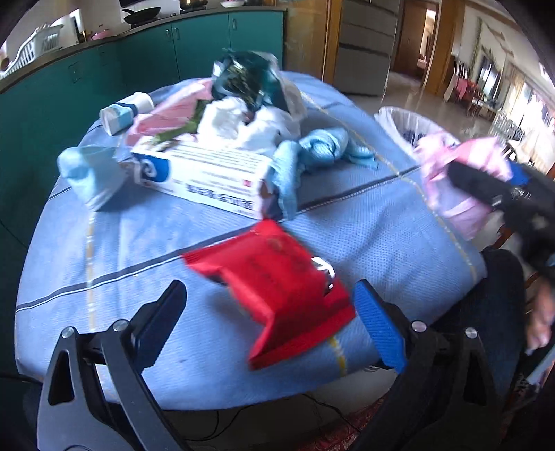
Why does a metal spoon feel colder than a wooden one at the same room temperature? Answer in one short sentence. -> Metal conducts heat away from your hand faster than wood does.
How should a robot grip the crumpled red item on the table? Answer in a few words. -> Gently pinch it from both sides
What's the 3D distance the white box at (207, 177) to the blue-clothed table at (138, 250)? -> 7.9 cm
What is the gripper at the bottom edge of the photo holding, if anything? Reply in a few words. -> Nothing, its fingers are open
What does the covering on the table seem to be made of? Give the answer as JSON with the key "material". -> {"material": "fabric"}
